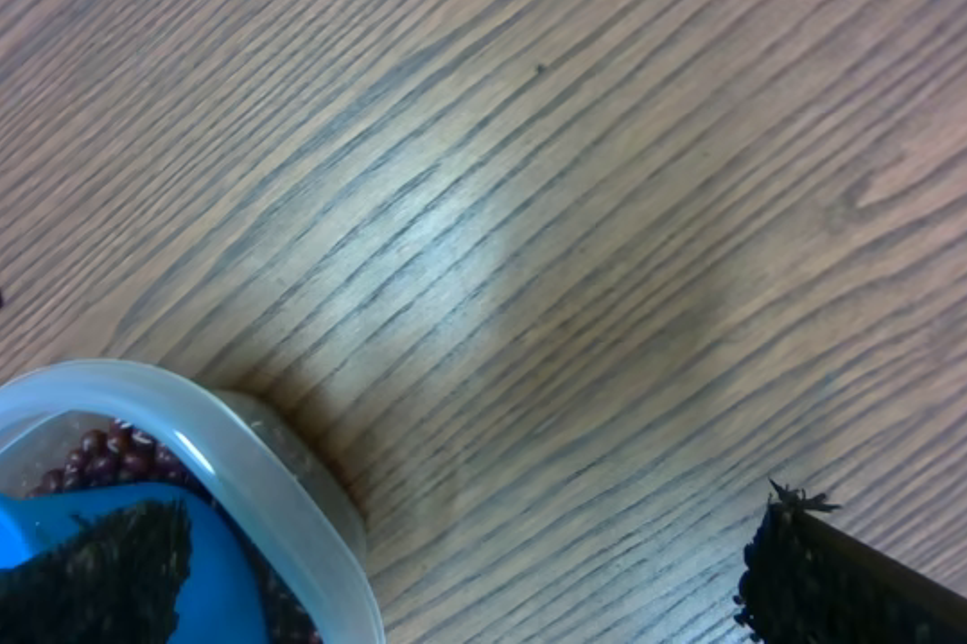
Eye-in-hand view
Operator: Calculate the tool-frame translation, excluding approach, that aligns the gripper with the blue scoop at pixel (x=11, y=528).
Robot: left by 10 centimeters; down by 2 centimeters
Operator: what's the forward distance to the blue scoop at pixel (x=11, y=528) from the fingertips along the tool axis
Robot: 2 centimeters
